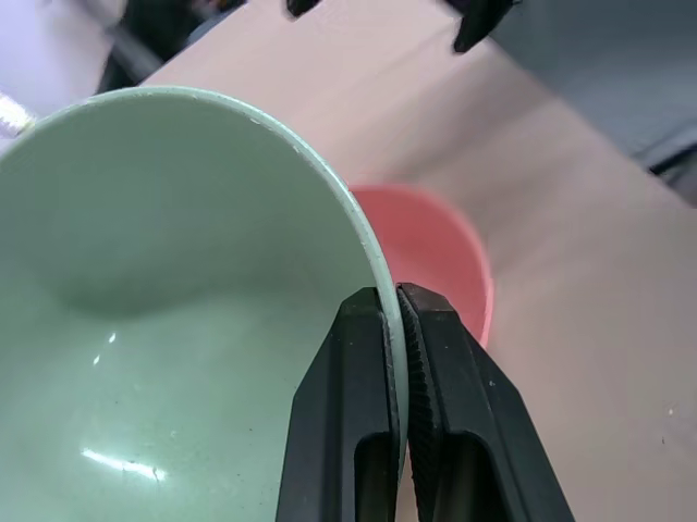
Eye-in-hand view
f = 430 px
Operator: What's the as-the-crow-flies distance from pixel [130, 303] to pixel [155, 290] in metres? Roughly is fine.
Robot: 0.01 metres.
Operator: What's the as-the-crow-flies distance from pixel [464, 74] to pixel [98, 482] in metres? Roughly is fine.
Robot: 0.32 metres.
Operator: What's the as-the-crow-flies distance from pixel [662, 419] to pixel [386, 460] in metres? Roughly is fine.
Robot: 0.17 metres.
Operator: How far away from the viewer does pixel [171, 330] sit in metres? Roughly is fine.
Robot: 0.13 metres.
